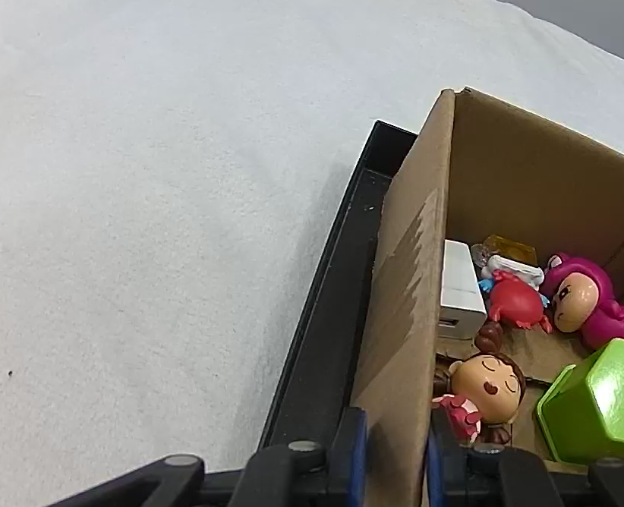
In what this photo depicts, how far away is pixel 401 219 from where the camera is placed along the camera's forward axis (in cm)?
22.3

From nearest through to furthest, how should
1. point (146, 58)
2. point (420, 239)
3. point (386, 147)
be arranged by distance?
1. point (420, 239)
2. point (386, 147)
3. point (146, 58)

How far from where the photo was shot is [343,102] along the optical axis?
386mm

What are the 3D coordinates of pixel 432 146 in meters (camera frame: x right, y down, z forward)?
(0.046, -0.042, 0.214)

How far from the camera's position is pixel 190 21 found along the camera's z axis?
0.41 m

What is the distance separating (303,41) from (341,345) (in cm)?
27.9

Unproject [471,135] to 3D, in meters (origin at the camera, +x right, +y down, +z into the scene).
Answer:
(0.073, -0.056, 0.252)

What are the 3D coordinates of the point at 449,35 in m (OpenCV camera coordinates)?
(0.126, -0.211, 0.503)

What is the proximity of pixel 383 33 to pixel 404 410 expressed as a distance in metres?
0.41

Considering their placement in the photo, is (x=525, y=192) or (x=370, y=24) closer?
(x=525, y=192)

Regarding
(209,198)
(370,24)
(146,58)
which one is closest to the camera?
(209,198)

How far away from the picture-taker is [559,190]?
0.26 m

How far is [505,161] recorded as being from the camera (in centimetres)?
25.8

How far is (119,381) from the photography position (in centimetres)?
22.0

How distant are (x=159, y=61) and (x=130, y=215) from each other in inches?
5.78

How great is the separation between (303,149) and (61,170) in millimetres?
144

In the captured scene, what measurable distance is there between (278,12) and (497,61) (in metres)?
0.21

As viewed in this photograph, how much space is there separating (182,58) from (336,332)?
0.24m

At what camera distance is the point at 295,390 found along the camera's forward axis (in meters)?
0.23

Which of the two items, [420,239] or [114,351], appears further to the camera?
[114,351]

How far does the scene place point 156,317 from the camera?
9.61 inches

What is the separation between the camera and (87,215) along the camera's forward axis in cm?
27.1

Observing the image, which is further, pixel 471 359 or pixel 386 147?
pixel 386 147
